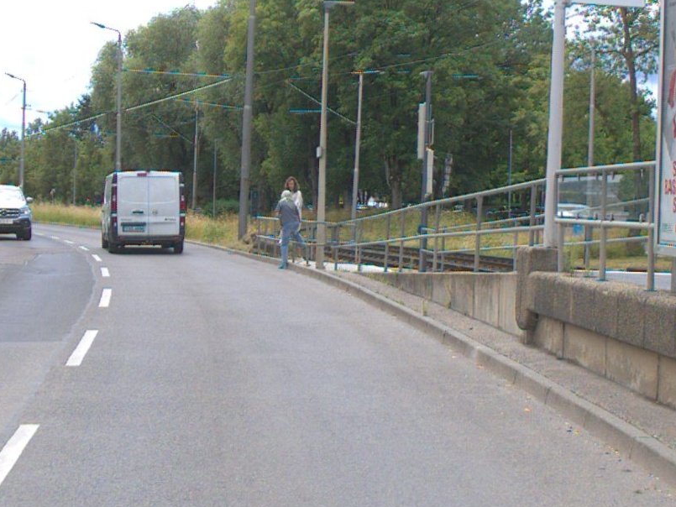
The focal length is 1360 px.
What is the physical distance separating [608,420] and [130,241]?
24317 mm

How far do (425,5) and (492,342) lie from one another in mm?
62060

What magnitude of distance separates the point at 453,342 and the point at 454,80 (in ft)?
186

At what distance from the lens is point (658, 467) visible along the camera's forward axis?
7742 mm

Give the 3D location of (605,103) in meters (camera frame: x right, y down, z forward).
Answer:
(9.76, -5.22, 49.56)

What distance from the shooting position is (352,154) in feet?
254

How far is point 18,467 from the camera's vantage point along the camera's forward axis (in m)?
7.68

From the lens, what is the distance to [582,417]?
934 cm

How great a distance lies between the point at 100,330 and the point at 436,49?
183 ft

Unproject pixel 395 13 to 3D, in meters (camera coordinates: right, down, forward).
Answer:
(3.00, -11.83, 69.67)

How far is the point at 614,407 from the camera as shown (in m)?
9.19

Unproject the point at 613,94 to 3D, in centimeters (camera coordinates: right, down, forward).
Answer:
(995, -549, 4911)

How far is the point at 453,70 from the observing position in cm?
6700

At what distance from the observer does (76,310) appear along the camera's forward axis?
1728 cm

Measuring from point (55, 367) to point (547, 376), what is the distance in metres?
4.28

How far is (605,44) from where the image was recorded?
47904mm

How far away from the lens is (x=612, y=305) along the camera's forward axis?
10.1 m
